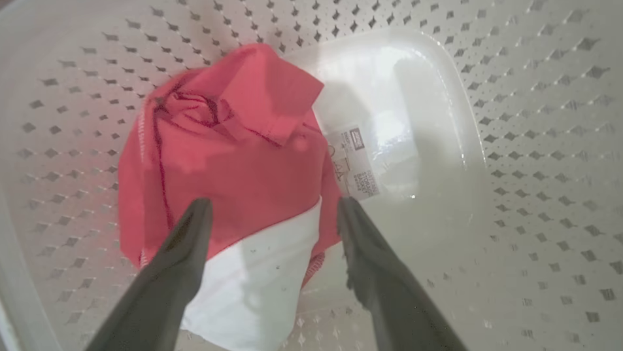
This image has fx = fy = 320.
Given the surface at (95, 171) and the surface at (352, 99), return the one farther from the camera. Looks like the surface at (352, 99).
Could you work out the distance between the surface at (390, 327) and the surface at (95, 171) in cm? Looks like 19.1 centimetres.
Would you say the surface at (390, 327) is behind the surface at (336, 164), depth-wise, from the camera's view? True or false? False.
